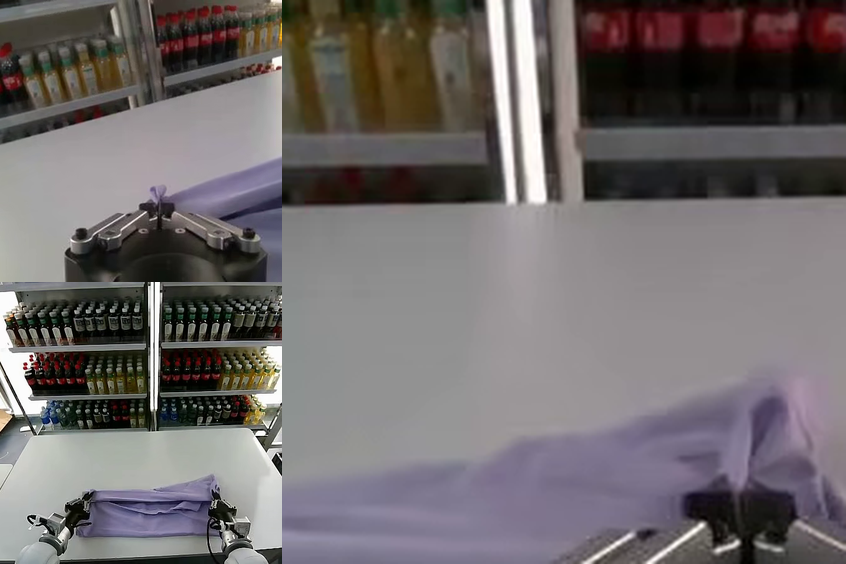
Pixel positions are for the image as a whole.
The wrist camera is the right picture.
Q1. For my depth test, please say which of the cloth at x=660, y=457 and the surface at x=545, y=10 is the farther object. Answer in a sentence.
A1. That would be the surface at x=545, y=10.

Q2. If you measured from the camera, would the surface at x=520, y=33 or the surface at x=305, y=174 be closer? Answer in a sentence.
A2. The closer one is the surface at x=520, y=33.

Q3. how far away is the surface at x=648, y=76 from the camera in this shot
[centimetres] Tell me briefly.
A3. Close to 106.5 centimetres.

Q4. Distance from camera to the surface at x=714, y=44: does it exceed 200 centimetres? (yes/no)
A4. No

